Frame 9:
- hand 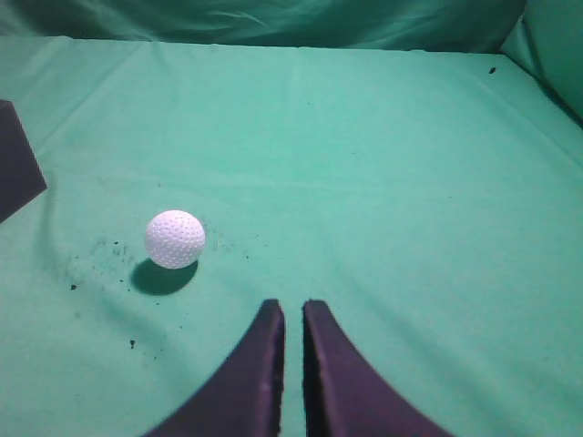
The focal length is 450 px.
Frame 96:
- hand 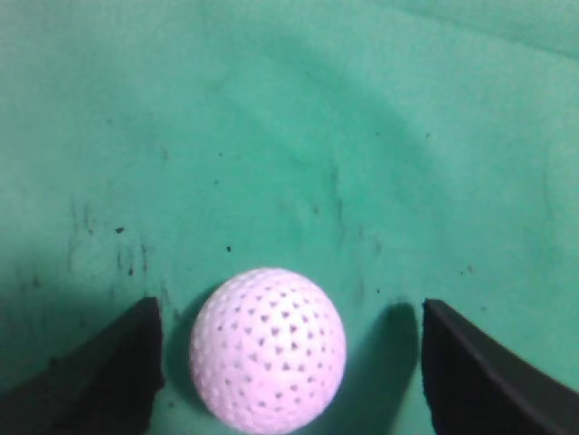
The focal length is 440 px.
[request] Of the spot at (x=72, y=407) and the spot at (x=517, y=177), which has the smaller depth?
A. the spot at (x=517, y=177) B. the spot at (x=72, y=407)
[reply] B
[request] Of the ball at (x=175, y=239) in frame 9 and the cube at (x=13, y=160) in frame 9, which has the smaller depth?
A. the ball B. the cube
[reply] A
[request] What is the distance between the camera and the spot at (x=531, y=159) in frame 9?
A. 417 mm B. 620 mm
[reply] A
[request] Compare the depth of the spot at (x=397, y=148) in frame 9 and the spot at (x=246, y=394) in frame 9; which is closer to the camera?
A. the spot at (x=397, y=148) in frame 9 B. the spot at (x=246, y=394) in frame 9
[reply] B
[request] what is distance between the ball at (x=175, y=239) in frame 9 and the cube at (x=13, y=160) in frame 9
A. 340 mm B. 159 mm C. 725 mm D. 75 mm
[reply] B
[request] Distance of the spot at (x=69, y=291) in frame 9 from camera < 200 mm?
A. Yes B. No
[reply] B
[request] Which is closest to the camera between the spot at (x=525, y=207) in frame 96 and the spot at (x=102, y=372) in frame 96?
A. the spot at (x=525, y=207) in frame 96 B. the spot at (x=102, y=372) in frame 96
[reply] B
